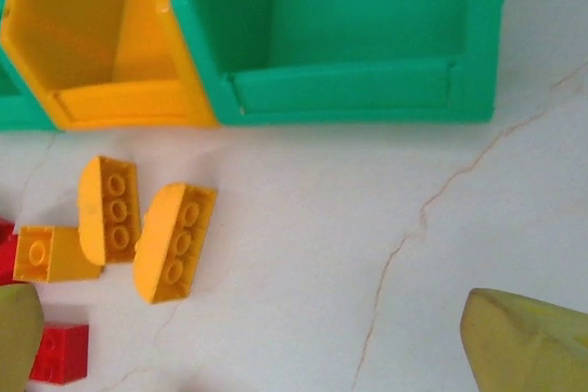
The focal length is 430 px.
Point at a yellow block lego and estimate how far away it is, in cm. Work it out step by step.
Location: (169, 244)
Edges: (153, 302), (186, 185)
Span in the image = sqrt((186 - 153)^2 + (302 - 185)^2) = 122 px
True span ≈ 6.1 cm
Depth = focal length * true span / span in the image = 430 * 6.1 / 122 = 21.5 cm
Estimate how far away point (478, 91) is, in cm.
15.4
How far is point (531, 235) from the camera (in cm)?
17.0
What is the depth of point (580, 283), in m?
0.160
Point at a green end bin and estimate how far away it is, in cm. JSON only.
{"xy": [333, 8], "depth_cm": 22.6}
